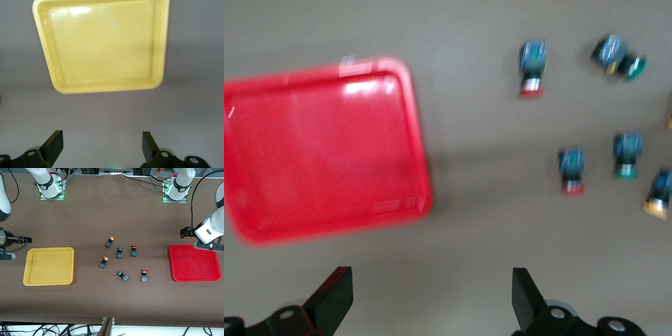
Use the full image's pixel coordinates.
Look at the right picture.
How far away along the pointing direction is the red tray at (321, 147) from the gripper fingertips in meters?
0.295
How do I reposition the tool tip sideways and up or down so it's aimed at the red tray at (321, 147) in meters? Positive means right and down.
-0.204, -0.076
